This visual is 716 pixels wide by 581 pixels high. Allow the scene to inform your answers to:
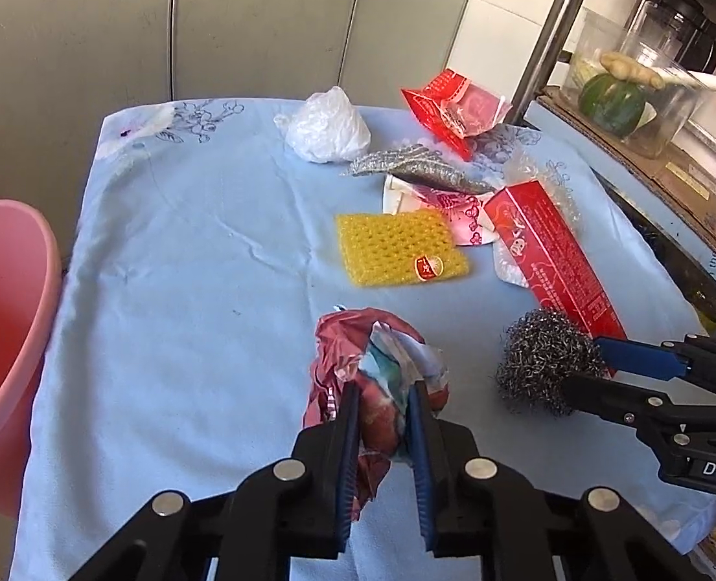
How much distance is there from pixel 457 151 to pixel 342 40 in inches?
22.61

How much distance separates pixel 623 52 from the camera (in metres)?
0.366

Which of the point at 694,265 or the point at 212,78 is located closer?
the point at 694,265

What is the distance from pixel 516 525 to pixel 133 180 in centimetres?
30.2

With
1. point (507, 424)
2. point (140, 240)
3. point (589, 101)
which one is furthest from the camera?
point (589, 101)

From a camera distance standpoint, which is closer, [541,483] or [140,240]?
[541,483]

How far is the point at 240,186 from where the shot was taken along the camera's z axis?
27.7 cm

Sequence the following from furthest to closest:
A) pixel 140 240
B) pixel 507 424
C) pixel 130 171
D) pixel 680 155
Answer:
pixel 680 155 > pixel 130 171 > pixel 140 240 > pixel 507 424

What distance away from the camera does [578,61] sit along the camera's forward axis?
1.439 ft

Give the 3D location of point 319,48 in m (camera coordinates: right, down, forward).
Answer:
(-0.090, -0.511, 0.734)

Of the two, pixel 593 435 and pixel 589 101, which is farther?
pixel 589 101

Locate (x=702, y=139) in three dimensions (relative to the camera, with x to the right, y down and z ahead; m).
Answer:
(0.696, -0.316, 0.546)

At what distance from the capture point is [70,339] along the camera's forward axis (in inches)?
6.54

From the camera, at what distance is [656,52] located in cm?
32.1

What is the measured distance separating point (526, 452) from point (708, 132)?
0.817 m

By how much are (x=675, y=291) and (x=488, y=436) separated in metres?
0.268

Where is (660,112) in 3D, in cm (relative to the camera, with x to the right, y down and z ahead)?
(40.9, -24.8, 39.1)

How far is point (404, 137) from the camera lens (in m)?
0.366

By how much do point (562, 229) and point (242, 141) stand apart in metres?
0.260

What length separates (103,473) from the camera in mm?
137

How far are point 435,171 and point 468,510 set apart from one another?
22.7cm

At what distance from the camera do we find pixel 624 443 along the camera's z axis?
19.4 cm

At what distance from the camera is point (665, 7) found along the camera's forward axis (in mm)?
391
